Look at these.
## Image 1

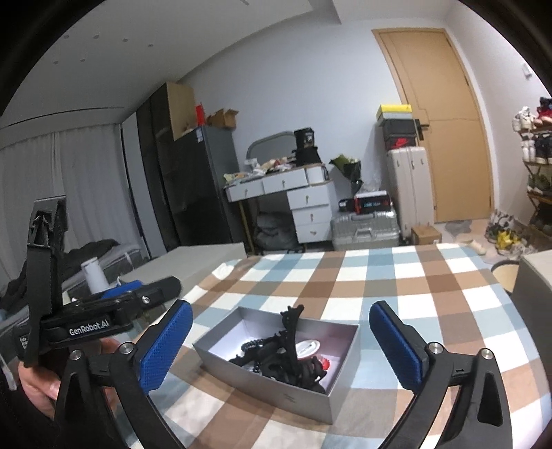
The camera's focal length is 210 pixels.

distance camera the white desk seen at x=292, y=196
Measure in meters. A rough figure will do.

Looks like 1.7 m.

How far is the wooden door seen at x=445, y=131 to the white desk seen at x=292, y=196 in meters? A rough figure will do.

The distance is about 1.6 m.

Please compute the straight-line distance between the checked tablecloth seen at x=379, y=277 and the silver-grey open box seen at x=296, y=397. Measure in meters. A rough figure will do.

approx 0.3 m

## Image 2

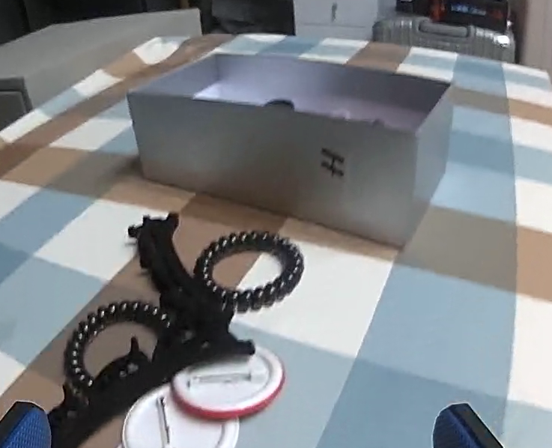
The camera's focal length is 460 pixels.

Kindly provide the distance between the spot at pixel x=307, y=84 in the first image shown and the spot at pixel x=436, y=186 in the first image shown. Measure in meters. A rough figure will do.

Close to 1.6 m.

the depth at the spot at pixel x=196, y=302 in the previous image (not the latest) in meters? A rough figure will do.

Looks like 0.5 m.

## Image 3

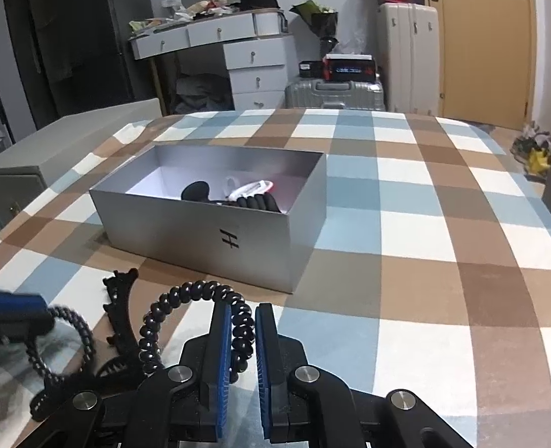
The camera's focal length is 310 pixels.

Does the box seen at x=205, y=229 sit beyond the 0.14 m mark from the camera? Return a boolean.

true

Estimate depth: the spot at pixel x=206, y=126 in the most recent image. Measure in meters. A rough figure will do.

Around 0.6 m.

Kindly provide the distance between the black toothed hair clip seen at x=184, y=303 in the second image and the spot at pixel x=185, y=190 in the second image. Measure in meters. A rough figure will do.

Approximately 0.1 m.

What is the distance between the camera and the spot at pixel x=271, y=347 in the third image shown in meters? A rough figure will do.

The spot at pixel x=271, y=347 in the third image shown sits about 0.1 m away.

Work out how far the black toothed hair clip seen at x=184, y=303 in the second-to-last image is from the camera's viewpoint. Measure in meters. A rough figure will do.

Somewhere near 0.2 m.

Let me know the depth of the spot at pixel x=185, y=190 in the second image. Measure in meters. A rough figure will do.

0.3 m.

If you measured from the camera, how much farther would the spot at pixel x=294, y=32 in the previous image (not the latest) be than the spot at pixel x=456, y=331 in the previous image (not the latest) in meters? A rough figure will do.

I'd say 1.7 m.

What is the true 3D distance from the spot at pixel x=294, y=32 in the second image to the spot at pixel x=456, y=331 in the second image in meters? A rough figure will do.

Roughly 1.9 m.

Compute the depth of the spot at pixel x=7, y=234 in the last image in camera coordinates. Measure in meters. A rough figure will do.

The camera is 0.3 m from the spot at pixel x=7, y=234 in the last image.

